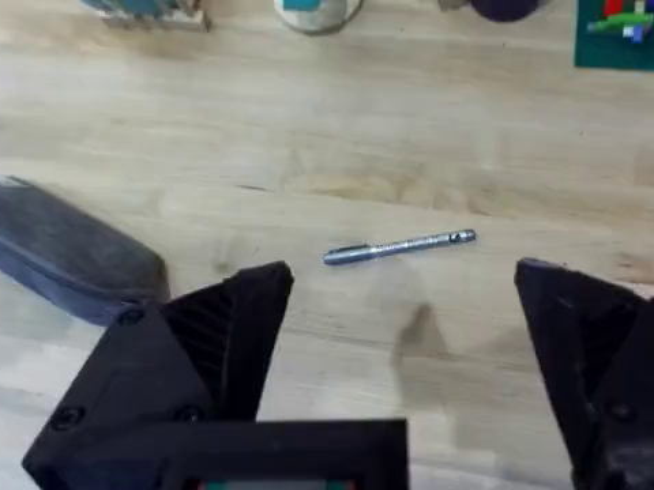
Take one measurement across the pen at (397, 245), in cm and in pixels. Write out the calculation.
Real size ~ 14.2 cm
Edges: (323, 259), (474, 232)
Size in pixels = sqrt((474 - 323)**2 + (259 - 232)**2) = 153 px
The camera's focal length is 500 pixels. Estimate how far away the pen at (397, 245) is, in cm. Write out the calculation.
Distance from the camera = focal length * real size / size in pixels = 500 * 14.2 / 153 = 46.4 cm
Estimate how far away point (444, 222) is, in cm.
46.9
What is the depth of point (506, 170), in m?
0.475
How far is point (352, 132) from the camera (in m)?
0.502
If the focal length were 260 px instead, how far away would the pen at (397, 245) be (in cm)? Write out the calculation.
Distance from the camera = focal length * real size / size in pixels = 260 * 14.2 / 153 = 24.1 cm
